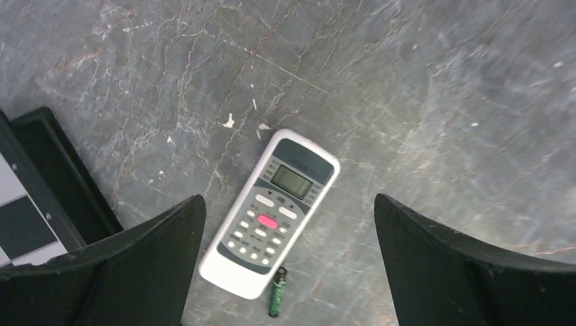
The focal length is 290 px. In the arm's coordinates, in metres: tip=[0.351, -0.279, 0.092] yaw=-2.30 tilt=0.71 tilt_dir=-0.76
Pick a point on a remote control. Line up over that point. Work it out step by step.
Remote control: pixel (272, 210)
Spot straight below the gripper: (286, 175)
Offset right in the image ≈ -0.011 m
Offset up in the image ≈ -0.027 m
Image right, in the arm's axes = (cos(yaw), sin(yaw)) = (cos(-2.30), sin(-2.30)) = (-0.666, -0.746)
Image up, in the arm's axes = (-sin(yaw), cos(yaw)) = (0.746, -0.666)
Move = offset right × image right + offset up × image up = -0.011 × (-0.666, -0.746) + (-0.027) × (0.746, -0.666) = (-0.013, 0.026) m
New position = tip + move = (0.351, -0.279) + (-0.013, 0.026) = (0.338, -0.253) m
Distance to move = √((-0.013)² + 0.026²) = 0.029 m
Lined up to begin with (within 0.02 m)? 0.029 ≥ 0.02, so no
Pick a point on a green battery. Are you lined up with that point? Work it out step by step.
Green battery: pixel (278, 292)
Spot straight below the gripper: (286, 175)
Offset right in the image ≈ -0.008 m
Offset up in the image ≈ -0.104 m
Image right, in the arm's axes = (cos(yaw), sin(yaw)) = (cos(-2.30), sin(-2.30)) = (-0.666, -0.746)
Image up, in the arm's axes = (-sin(yaw), cos(yaw)) = (0.746, -0.666)
Move = offset right × image right + offset up × image up = -0.008 × (-0.666, -0.746) + (-0.104) × (0.746, -0.666) = (-0.072, 0.075) m
New position = tip + move = (0.351, -0.279) + (-0.072, 0.075) = (0.279, -0.204) m
Distance to move = √((-0.072)² + 0.075²) = 0.104 m
Lined up (within 0.02 m)? 0.104 ≥ 0.02, so no
